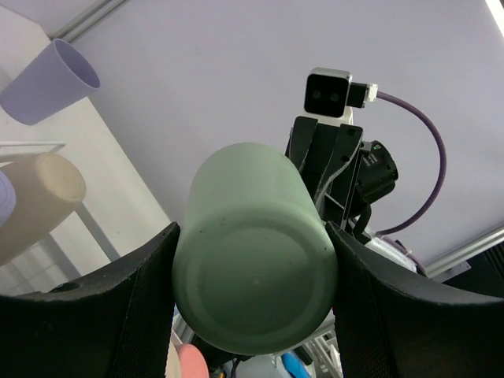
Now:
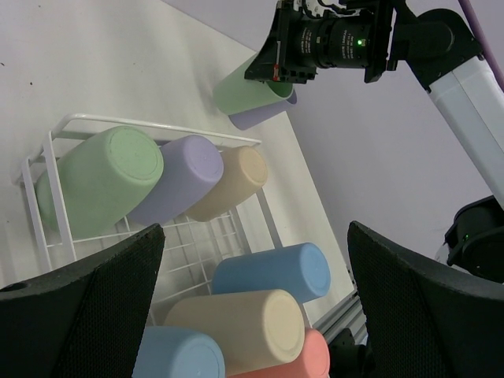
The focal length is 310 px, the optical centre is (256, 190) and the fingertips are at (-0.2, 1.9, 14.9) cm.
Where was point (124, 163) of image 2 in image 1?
out of view
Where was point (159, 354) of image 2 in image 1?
out of view
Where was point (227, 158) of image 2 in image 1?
[20, 174]
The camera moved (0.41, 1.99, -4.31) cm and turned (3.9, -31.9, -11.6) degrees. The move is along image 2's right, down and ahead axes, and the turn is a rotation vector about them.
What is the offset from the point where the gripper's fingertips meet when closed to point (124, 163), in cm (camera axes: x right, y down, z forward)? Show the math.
Match in image 1: out of view, so can't triangulate
Depth by eye ≈ 23.0 cm
Right of the camera = (x − centre x) × depth / focal length = (124 − 256) × 23.0 / 310 = -9.8 cm
Down from the camera = (y − centre y) × depth / focal length = (163 − 190) × 23.0 / 310 = -2.0 cm
Offset = (right, down, depth) − fingertips = (-9.8, -2.0, 23.0) − (-0.2, 1.9, 14.9) = (-9.6, -3.9, 8.1) cm
Would the fingertips close on that exact spot? no
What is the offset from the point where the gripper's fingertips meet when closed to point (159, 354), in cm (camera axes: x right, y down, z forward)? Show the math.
Match in image 1: out of view, so can't triangulate
Depth by eye ≈ 21.0 cm
Right of the camera ≈ -6.6 cm
Down from the camera ≈ 11.3 cm
Offset = (right, down, depth) − fingertips = (-6.6, 11.3, 21.0) − (-0.2, 1.9, 14.9) = (-6.4, 9.4, 6.1) cm
Would the fingertips close on that exact spot? no
